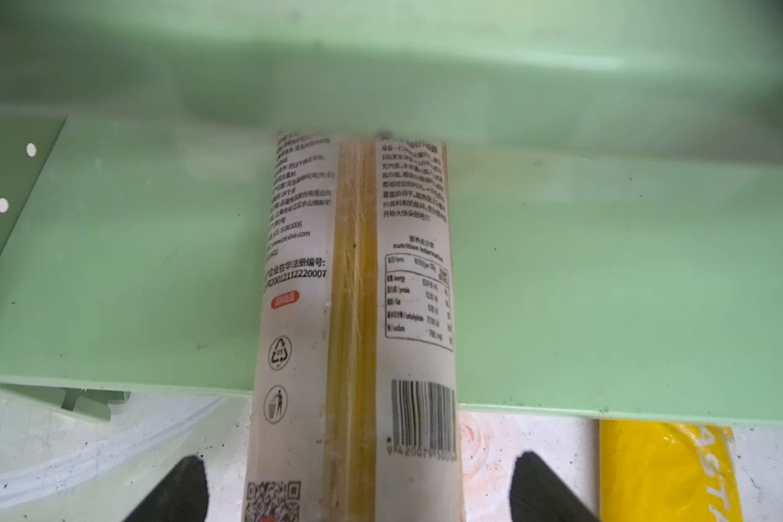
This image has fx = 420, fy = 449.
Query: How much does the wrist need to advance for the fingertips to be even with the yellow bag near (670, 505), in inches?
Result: 3.4 inches
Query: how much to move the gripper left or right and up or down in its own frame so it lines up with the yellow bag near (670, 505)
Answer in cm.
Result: 17.9 centimeters right, 14.4 centimeters down
